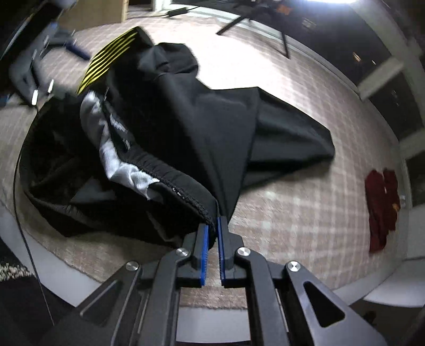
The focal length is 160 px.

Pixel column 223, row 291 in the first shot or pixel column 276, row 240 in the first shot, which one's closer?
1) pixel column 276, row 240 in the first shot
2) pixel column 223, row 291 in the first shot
2
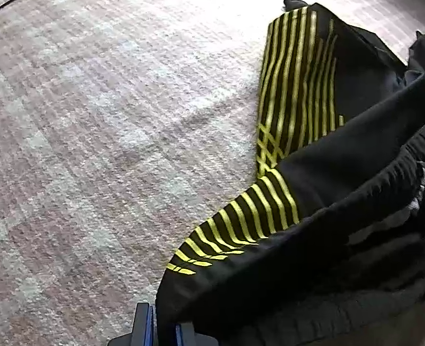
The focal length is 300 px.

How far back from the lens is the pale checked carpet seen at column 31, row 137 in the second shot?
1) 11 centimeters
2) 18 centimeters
2
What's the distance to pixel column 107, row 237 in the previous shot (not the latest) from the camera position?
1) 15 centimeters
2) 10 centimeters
1
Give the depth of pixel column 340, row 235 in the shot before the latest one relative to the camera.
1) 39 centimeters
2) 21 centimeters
2
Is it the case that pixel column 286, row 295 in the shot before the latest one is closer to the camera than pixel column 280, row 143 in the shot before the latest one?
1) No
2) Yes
2
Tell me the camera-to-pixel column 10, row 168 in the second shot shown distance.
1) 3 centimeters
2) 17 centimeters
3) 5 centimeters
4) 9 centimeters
2
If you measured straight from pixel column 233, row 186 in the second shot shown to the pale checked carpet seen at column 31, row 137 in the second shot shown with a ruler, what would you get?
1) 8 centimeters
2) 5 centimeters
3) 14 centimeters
3
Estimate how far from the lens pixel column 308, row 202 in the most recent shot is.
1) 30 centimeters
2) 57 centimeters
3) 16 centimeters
3
